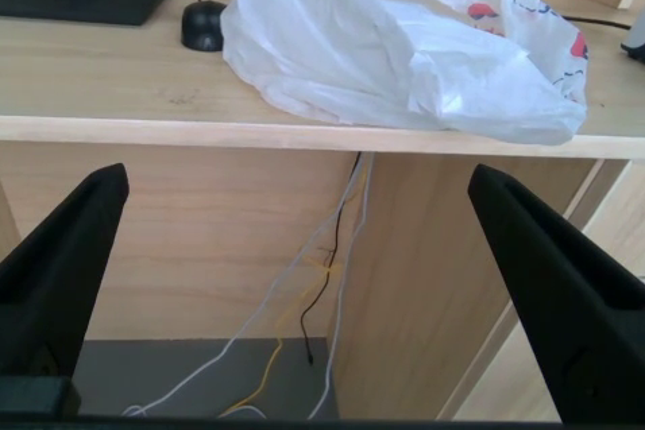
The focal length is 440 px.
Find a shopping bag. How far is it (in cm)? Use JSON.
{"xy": [404, 38], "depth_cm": 22.0}
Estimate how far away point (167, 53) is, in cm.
39.0
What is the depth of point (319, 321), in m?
1.077
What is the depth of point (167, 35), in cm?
42.2
